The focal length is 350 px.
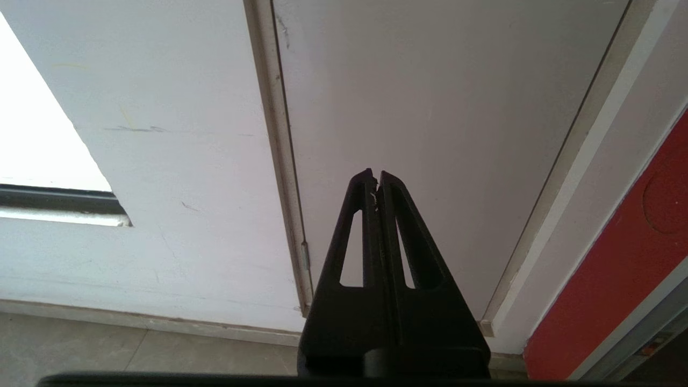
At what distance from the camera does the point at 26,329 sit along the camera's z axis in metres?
1.241

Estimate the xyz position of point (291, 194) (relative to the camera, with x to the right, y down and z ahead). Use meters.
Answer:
(-0.119, -0.006, 0.790)

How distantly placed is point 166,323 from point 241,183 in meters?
0.746

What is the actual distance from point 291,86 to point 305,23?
0.109 m

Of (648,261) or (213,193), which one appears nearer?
(648,261)

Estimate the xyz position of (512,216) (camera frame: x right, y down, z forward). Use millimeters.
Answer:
(363, 44, 751)

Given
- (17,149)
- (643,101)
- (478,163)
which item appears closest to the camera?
(643,101)

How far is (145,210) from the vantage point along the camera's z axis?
834mm

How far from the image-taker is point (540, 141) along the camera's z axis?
62.9 cm

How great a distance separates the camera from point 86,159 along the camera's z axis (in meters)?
0.849

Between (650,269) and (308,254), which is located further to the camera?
(308,254)

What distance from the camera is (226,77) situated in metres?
0.588

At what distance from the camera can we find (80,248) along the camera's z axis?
0.978 m

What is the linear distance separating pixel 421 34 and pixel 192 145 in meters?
0.469

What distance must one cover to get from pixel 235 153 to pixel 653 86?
0.699m

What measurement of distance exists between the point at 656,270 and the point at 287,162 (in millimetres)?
667

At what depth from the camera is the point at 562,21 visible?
0.505 metres

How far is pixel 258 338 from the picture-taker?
1164 millimetres

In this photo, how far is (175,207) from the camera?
81.2 centimetres

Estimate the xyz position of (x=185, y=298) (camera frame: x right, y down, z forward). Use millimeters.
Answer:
(-490, 314, 1079)

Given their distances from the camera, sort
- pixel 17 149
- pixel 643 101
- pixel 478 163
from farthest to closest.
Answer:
1. pixel 17 149
2. pixel 478 163
3. pixel 643 101

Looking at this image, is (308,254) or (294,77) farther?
(308,254)

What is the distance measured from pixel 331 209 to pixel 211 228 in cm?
29.9
